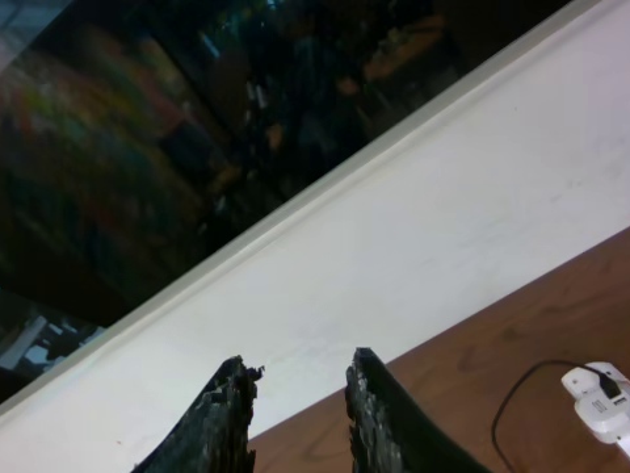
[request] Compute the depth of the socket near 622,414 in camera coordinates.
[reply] 51.5 cm
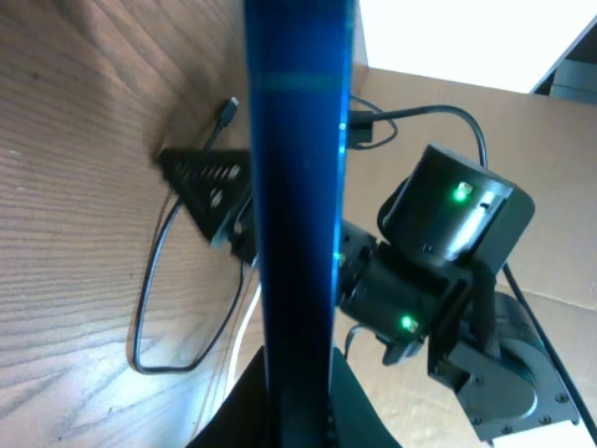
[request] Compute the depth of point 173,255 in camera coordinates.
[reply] 34.7 cm
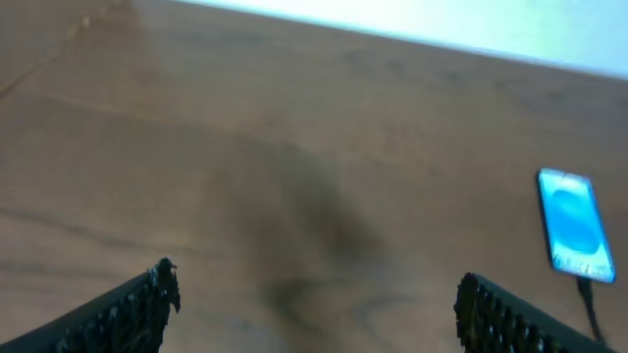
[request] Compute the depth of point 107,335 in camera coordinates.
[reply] 6.9 cm
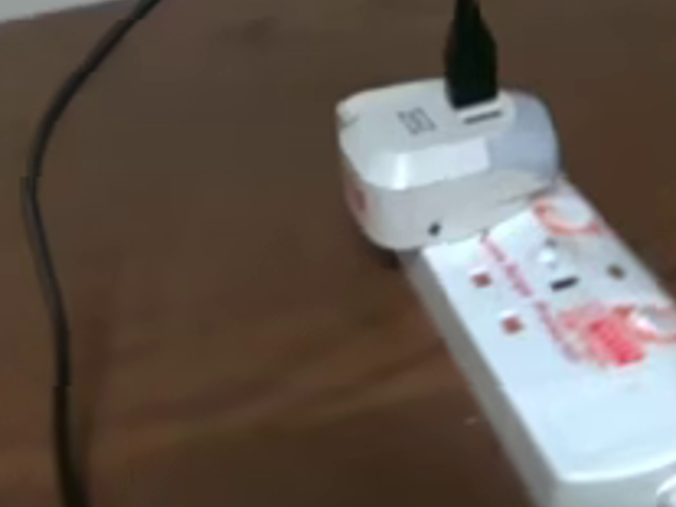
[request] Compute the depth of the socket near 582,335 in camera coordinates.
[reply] 31.4 cm
